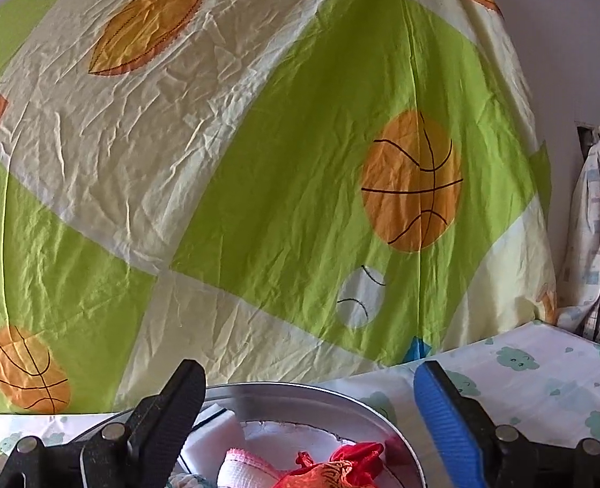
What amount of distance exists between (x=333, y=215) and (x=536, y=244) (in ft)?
0.864

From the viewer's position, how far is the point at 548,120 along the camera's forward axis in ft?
1.290

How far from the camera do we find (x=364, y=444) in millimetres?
187

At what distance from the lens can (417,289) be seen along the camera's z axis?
14.70 inches

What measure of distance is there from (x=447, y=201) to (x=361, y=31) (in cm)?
23.5

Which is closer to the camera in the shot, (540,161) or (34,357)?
(34,357)

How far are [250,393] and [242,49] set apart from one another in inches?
13.87

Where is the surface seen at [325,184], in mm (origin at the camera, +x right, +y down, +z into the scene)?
(27, -66, 359)

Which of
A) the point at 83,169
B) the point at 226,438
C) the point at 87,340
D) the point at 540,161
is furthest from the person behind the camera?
the point at 540,161

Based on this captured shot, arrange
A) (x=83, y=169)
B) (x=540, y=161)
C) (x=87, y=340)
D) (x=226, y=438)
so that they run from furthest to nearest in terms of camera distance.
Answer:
1. (x=540, y=161)
2. (x=87, y=340)
3. (x=83, y=169)
4. (x=226, y=438)

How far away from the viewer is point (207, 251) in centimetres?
34.0

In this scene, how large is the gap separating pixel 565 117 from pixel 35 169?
782mm

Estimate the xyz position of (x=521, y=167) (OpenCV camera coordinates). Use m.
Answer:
(0.277, -0.104, 0.339)

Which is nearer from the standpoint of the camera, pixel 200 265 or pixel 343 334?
pixel 200 265

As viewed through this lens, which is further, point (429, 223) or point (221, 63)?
point (429, 223)

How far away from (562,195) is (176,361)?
2.033 ft

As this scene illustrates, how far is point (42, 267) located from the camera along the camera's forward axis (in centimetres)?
29.1

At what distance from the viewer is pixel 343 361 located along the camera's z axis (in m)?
0.372

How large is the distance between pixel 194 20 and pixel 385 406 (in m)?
0.470

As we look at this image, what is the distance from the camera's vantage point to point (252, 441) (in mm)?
257

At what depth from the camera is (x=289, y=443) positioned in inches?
9.70

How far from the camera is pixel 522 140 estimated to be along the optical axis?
345 millimetres

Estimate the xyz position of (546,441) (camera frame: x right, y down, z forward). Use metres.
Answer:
(0.200, 0.153, 0.174)
